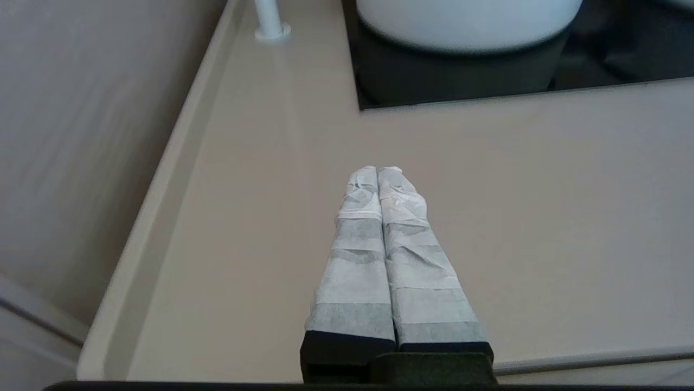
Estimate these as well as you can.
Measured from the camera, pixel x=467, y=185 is 31.7 cm away.
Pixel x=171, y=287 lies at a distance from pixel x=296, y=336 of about 10.9 cm.
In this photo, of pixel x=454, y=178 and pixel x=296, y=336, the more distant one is pixel x=454, y=178.
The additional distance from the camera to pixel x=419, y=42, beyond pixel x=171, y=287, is 18.2 cm.
